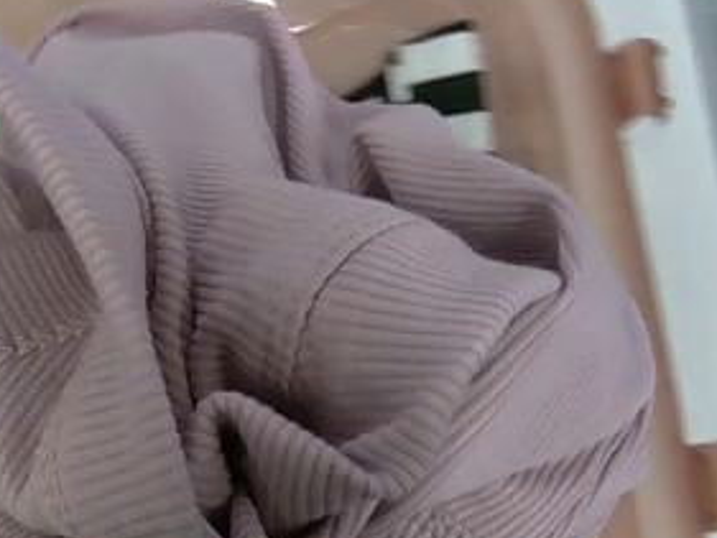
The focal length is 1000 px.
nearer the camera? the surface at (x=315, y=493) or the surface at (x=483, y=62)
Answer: the surface at (x=315, y=493)
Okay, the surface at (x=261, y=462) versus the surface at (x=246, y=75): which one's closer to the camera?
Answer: the surface at (x=261, y=462)
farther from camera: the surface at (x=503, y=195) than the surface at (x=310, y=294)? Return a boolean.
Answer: true
